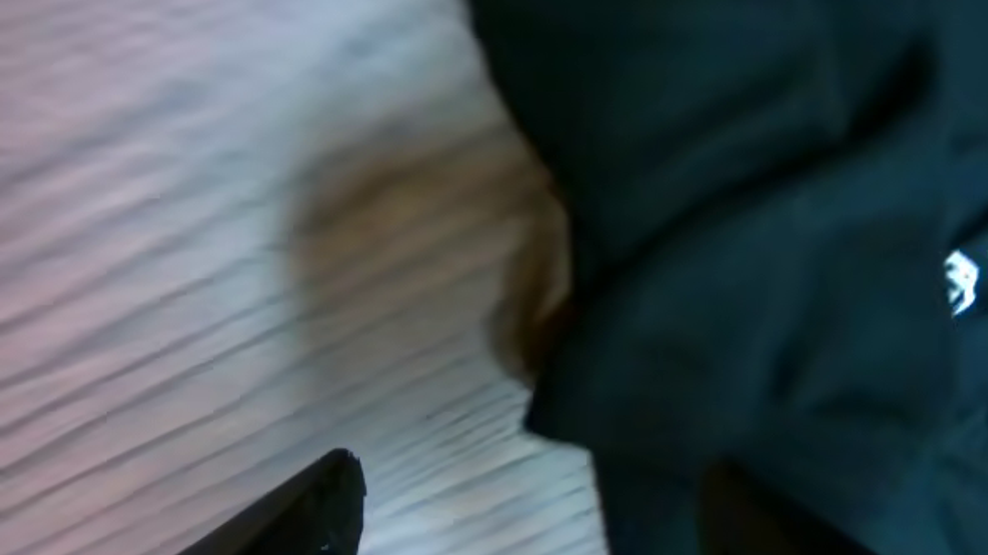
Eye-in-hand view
left or right of the jaws: the fabric seen at (797, 135)

Right

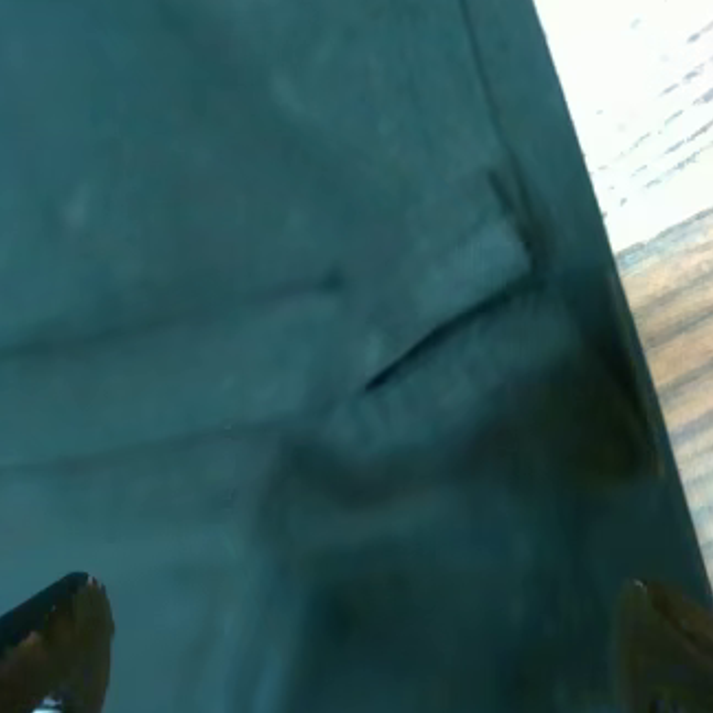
left or right of the jaws: the fabric seen at (141, 300)

Left

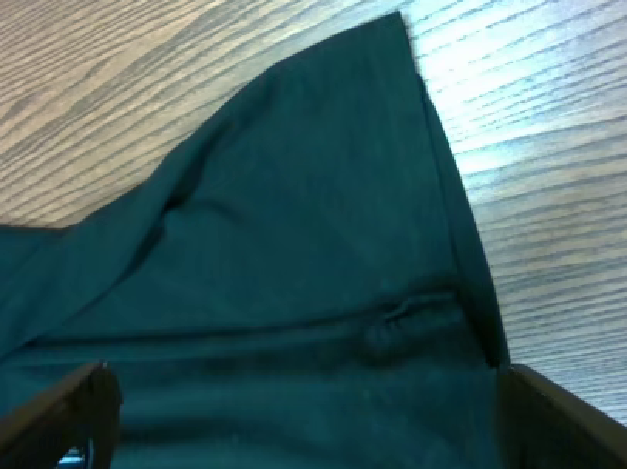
left or right of the jaws: the fabric seen at (272, 287)

Left

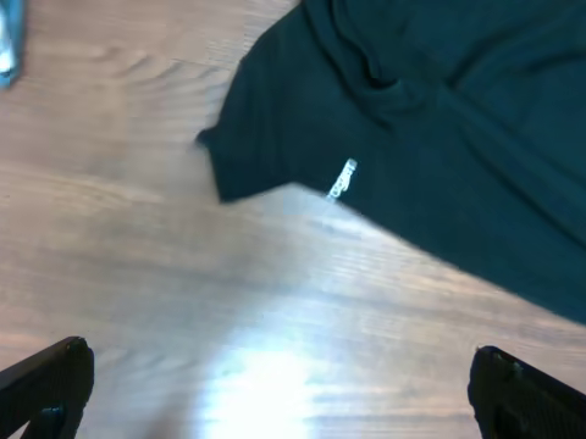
left or right of the jaws: the plain black soft-fabric T-shirt seen at (491, 103)

Right

